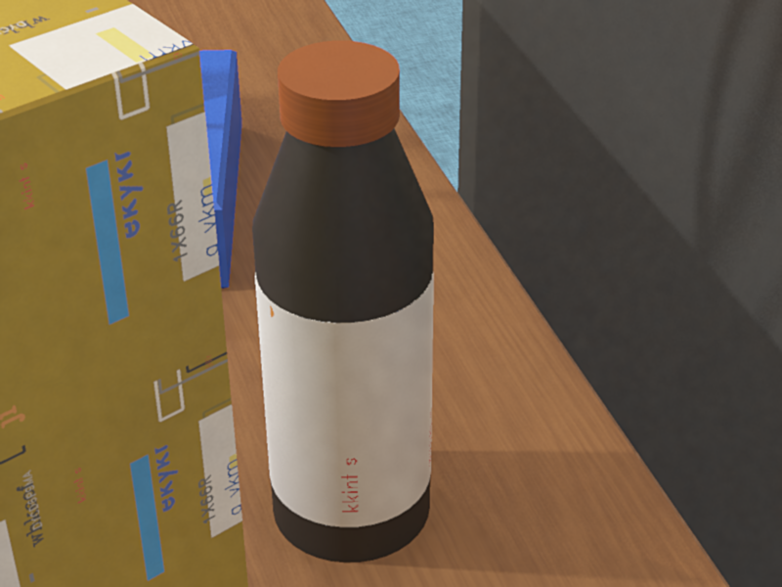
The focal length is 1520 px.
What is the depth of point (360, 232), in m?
0.379
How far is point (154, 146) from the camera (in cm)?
26.4
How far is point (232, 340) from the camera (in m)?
0.527
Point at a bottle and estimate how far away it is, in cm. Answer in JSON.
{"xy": [345, 310], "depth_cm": 38.9}
